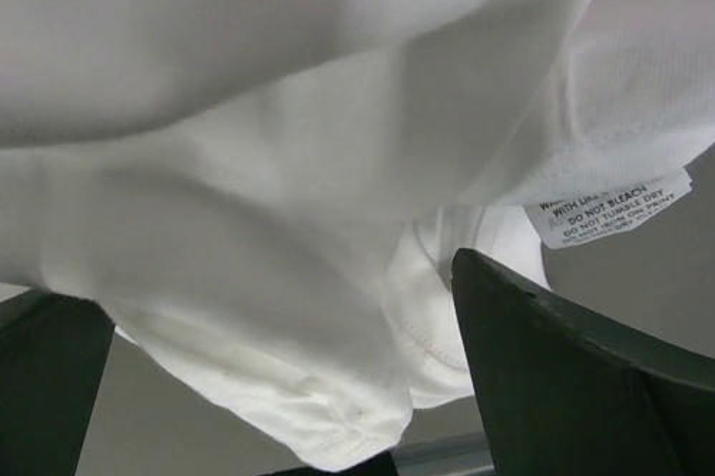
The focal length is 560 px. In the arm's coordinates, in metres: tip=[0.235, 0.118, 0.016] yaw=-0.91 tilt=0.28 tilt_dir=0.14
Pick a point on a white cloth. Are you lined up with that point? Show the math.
White cloth: pixel (344, 36)
Where the gripper would land: (283, 255)
Gap right in the image ~ 0.014 m
Gap up in the image ~ 0.059 m
Image right, in the arm's axes = (cos(yaw), sin(yaw)) = (cos(-0.91), sin(-0.91)) = (0.614, -0.790)
Image up, in the arm's axes = (-sin(yaw), cos(yaw)) = (0.790, 0.614)
Move = gap right * image right + gap up * image up = 0.014 * (0.614, -0.790) + 0.059 * (0.790, 0.614) = (0.055, 0.025) m
New position = tip + move = (0.235, 0.118) + (0.055, 0.025) = (0.290, 0.143) m
Distance to move = sqrt(0.055**2 + 0.025**2) = 0.060 m
Lined up (within 0.02 m)? 0.060 >= 0.02, so no
